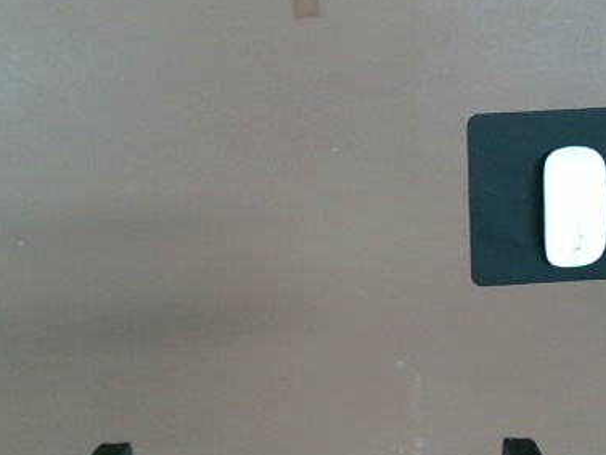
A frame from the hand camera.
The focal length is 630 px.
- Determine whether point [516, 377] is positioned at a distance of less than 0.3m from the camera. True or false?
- false
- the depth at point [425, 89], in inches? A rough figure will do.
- 22in
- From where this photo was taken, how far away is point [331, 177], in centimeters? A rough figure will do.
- 57cm
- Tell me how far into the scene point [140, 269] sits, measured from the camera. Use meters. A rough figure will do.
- 0.60m
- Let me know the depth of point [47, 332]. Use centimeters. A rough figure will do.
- 62cm
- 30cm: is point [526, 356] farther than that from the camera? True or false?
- true
